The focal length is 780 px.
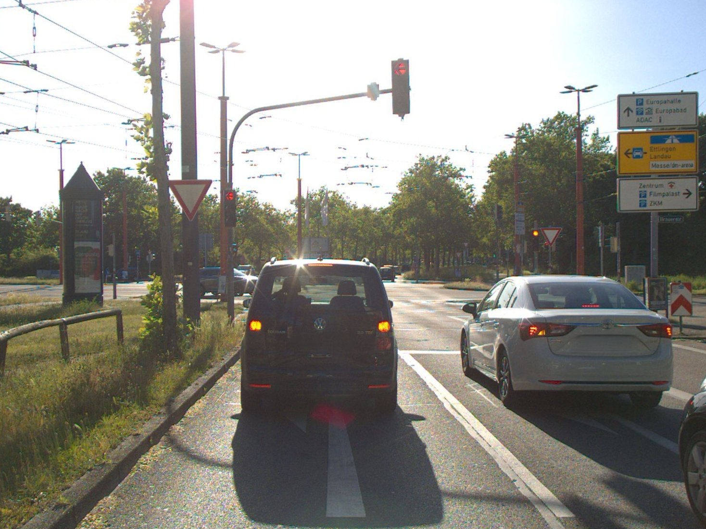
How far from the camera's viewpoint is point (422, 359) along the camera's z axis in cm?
1350

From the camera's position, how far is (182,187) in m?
14.3

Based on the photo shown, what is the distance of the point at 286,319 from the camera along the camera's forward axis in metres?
7.96

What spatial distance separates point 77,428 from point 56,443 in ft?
2.98

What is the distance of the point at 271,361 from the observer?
794 centimetres

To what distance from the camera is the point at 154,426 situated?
22.4ft

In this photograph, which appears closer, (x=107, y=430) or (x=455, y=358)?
(x=107, y=430)

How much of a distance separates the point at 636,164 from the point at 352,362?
17268mm

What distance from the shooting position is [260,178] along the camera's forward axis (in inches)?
1300

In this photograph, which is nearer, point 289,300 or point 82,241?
point 289,300

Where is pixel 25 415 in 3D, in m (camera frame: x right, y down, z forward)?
(-2.88, 1.27, 6.72)

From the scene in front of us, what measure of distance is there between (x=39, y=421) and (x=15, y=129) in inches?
689

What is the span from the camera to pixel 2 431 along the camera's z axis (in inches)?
223

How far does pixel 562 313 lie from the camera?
8416mm

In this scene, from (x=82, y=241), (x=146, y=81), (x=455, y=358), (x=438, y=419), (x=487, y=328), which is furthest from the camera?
(x=82, y=241)

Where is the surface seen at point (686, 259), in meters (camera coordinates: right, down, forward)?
(29.58, -0.46, 69.98)

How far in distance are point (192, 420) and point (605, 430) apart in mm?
4092

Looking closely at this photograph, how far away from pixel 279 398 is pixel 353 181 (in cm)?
2889

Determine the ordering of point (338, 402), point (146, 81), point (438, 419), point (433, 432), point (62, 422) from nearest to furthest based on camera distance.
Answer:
point (62, 422) < point (433, 432) < point (438, 419) < point (338, 402) < point (146, 81)

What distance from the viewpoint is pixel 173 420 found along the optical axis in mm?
7353

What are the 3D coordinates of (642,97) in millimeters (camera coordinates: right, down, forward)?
(8336, -4574, 22660)

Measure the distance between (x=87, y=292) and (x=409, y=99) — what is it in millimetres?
17558
